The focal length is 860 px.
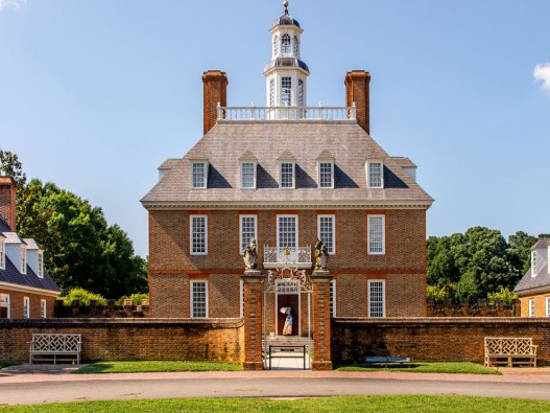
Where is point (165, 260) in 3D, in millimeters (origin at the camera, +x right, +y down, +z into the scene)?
(-4883, 2417, 38616)

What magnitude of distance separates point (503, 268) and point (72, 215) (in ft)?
114

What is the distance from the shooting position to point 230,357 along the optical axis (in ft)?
88.0

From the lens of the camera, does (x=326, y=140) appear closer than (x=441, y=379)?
No

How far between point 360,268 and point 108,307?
1536cm

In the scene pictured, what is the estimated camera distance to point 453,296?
7262cm

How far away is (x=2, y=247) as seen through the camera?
3833 centimetres

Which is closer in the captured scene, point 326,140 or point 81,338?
point 81,338

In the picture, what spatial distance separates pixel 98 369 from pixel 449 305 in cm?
2635

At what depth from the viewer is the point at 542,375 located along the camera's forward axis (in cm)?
2395

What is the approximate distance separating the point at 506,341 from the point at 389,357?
12.1 ft

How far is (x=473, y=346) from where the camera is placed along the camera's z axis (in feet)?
87.9

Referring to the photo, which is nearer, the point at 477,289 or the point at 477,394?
the point at 477,394

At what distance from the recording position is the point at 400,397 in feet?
56.4

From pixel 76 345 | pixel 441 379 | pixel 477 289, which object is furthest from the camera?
pixel 477 289

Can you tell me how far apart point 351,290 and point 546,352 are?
41.7ft

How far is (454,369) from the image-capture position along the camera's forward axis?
24542 millimetres

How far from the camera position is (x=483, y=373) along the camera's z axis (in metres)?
24.2

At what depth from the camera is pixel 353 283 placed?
38485mm

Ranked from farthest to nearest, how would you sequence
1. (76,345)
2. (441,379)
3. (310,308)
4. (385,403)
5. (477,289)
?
(477,289) → (310,308) → (76,345) → (441,379) → (385,403)

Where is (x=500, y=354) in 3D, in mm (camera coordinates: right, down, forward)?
(6847, 4501, 26219)

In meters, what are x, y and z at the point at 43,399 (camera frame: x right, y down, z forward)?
(-4.69, 3.91, 17.63)

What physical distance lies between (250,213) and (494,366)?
50.8 feet
